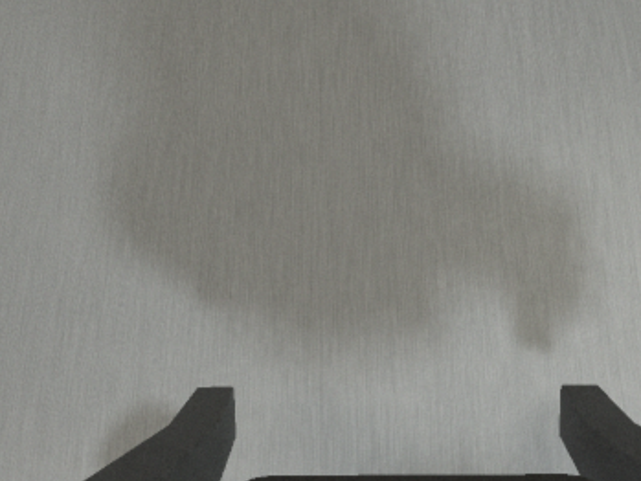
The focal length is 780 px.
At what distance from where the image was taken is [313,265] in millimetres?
232

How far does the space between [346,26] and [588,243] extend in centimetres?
10.6

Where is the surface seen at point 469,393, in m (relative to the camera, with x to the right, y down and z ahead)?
(0.040, 0.041, 0.210)

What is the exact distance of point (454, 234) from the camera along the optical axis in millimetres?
225

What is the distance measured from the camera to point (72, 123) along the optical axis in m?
0.27

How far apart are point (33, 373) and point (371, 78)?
13.7cm

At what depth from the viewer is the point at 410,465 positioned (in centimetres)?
20.8

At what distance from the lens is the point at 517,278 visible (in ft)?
0.71

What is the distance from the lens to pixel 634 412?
0.20 meters

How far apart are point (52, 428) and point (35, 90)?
0.12m

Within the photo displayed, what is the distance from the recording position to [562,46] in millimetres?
235

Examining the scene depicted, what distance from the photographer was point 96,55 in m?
0.28

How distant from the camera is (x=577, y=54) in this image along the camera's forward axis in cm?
23.4

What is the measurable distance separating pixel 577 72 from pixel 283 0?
10.1 centimetres

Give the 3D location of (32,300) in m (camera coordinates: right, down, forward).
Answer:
(-0.090, 0.018, 0.250)

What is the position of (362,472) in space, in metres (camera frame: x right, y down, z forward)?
(0.011, 0.061, 0.210)
